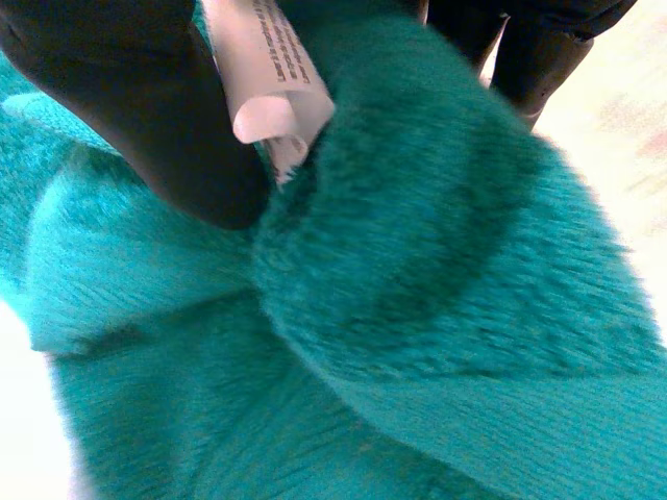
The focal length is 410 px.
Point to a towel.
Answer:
[417, 260]

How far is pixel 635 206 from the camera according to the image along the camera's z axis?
515mm

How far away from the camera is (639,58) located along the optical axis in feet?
1.537

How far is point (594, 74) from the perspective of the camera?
1.623 ft

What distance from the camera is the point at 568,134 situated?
0.529 m

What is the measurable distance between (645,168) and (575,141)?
85 millimetres

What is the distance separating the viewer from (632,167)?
1.652ft

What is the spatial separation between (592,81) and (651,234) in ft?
0.679

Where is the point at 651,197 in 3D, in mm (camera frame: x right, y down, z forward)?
(398, -61, 503)

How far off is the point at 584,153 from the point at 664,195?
10.3cm

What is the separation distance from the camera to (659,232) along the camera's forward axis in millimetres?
510

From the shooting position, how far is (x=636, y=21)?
46.0cm

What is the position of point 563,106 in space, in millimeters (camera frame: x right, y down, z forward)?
(300, -180, 523)

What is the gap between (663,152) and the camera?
0.483m
